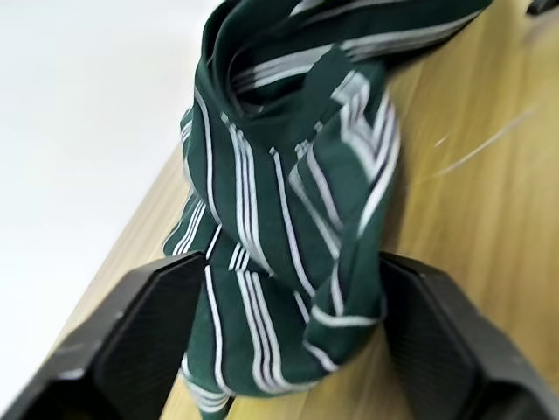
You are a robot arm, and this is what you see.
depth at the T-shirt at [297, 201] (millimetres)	115
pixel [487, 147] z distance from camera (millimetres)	106
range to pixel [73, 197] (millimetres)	513
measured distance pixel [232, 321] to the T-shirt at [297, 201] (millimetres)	64
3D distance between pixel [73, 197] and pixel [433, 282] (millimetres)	634
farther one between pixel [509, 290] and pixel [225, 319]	pixel [225, 319]
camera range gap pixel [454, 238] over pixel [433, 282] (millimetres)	31
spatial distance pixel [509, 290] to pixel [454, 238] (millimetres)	23
